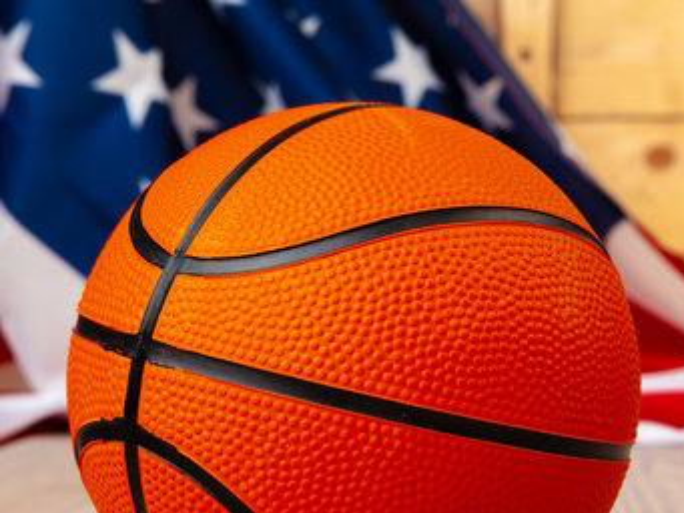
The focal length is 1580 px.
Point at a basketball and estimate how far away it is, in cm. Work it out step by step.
Position in the image: (354, 383)
Edges: (69, 359), (634, 407)
Apparent size = sqrt((634 - 69)**2 + (407 - 359)**2) = 567 px
Actual size ~ 23.8 cm
Distance from the camera = focal length * actual size / apparent size = 1580 * 23.8 / 567 = 66.3 cm
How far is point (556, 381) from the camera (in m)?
0.671
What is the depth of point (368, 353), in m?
0.650
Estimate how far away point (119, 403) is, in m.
0.668
